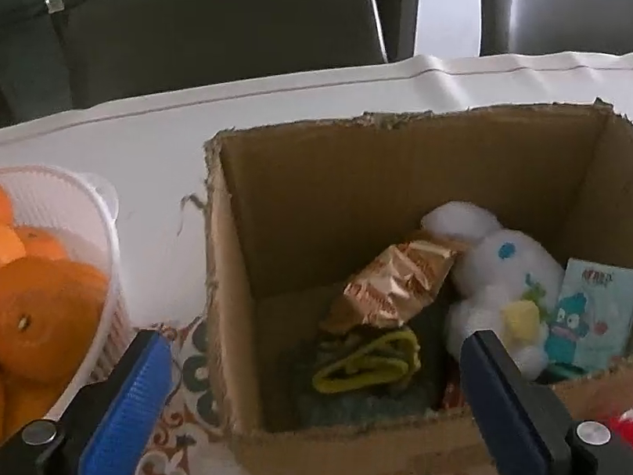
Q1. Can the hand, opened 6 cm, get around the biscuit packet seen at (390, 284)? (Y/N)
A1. Y

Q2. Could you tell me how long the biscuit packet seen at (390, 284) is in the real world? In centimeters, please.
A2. 8.0 cm

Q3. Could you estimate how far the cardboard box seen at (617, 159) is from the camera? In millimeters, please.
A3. 246 mm

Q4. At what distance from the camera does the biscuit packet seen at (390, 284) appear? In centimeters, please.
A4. 23.9 cm

